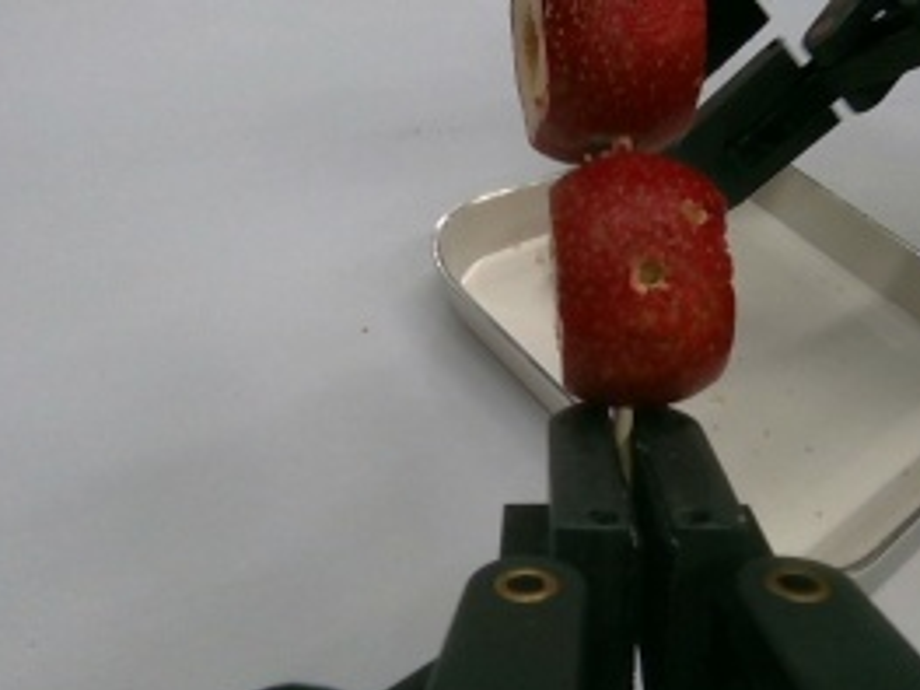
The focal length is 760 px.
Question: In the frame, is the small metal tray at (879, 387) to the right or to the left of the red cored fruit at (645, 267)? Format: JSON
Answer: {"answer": "right"}

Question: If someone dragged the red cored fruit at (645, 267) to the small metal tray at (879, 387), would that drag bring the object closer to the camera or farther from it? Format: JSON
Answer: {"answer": "farther"}

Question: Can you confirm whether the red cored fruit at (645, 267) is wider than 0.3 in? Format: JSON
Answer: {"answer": true}

